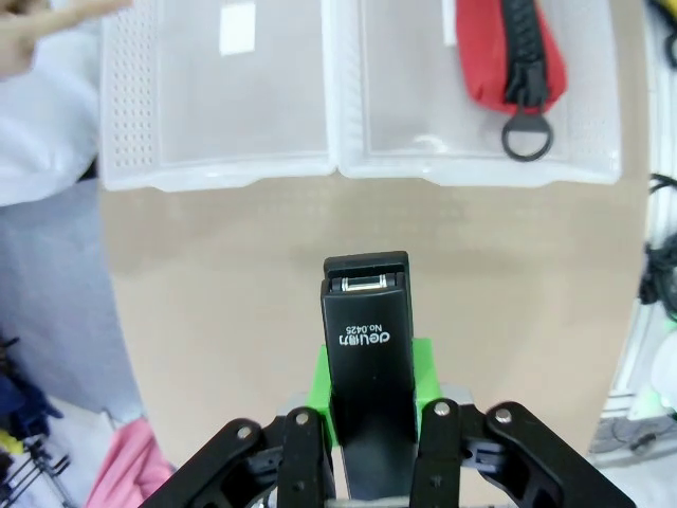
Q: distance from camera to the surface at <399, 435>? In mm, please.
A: That's 122 mm.
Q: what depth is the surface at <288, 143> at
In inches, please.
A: About 13.2 in from the camera.
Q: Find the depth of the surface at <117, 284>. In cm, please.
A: Somewhere near 41.5 cm.
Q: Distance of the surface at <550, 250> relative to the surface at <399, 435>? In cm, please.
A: About 28.1 cm apart.
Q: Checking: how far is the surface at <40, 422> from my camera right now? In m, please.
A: It's 1.966 m away.
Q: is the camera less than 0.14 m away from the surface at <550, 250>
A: No
